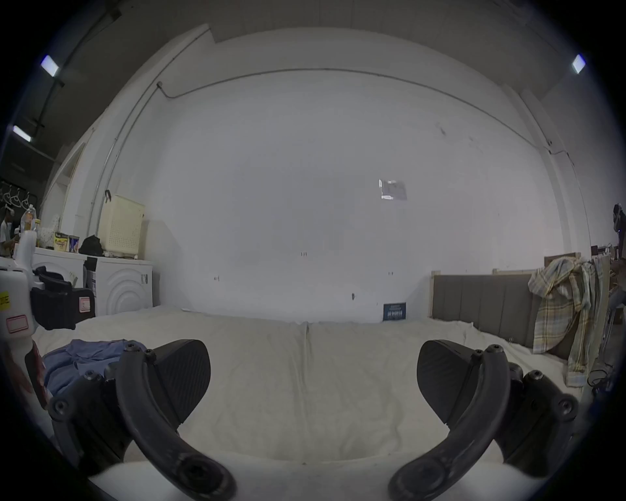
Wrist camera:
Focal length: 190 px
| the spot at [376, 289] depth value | 1.2 metres |
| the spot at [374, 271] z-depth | 1.2 metres |
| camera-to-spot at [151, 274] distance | 1.1 metres |
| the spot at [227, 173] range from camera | 1.3 metres |
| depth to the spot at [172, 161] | 1.4 metres |
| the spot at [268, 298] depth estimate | 1.2 metres |
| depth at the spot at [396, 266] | 1.2 metres |
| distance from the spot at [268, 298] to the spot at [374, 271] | 0.8 metres |
